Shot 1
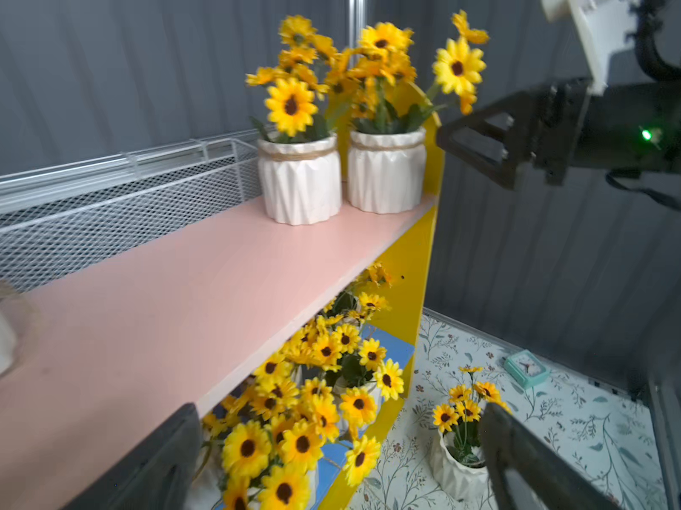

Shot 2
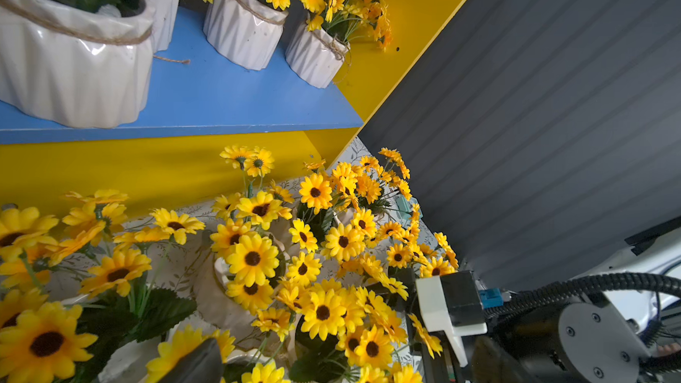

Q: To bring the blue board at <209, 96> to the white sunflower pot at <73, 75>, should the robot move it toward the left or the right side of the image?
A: Left
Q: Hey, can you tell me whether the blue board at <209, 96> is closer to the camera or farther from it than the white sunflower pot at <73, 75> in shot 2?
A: Farther
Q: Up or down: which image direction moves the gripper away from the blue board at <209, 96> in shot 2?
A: Down
